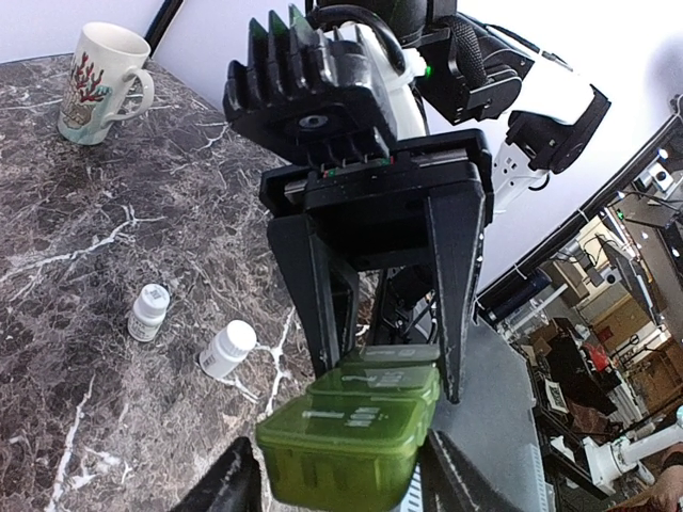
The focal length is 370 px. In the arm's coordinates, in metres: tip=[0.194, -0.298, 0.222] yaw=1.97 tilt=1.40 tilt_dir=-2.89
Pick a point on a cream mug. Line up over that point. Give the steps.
Cream mug: at (110, 56)
Spot straight below the gripper: (341, 451)
Gap right in the picture ~ -0.247 m
Gap up in the picture ~ 0.333 m
Picture right, in the arm's axes = (cos(yaw), sin(yaw)) = (cos(1.97), sin(1.97)) = (-0.389, 0.921)
Picture up, in the arm's axes = (-sin(yaw), cos(yaw)) = (-0.921, -0.389)
Move = gap right * picture right + gap up * picture up = -0.247 * (-0.389, 0.921) + 0.333 * (-0.921, -0.389) = (-0.211, -0.357) m
Goal = tip + move = (0.194, -0.298) + (-0.211, -0.357) = (-0.017, -0.655) m
Length of the move = sqrt((-0.211)**2 + (-0.357)**2) = 0.415 m
Lined up before moving (within 0.02 m)? 0.415 >= 0.02, so no
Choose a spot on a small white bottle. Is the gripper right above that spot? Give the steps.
Small white bottle: at (151, 306)
Spot straight below the gripper: (341, 451)
Gap right in the picture ~ -0.062 m
Gap up in the picture ~ 0.148 m
Picture right, in the arm's axes = (cos(yaw), sin(yaw)) = (cos(1.97), sin(1.97)) = (-0.389, 0.921)
Picture up, in the arm's axes = (-sin(yaw), cos(yaw)) = (-0.921, -0.389)
Move = gap right * picture right + gap up * picture up = -0.062 * (-0.389, 0.921) + 0.148 * (-0.921, -0.389) = (-0.112, -0.115) m
Goal = tip + move = (0.194, -0.298) + (-0.112, -0.115) = (0.082, -0.413) m
Length of the move = sqrt((-0.112)**2 + (-0.115)**2) = 0.161 m
Lined up (within 0.02 m)? 0.161 >= 0.02, so no
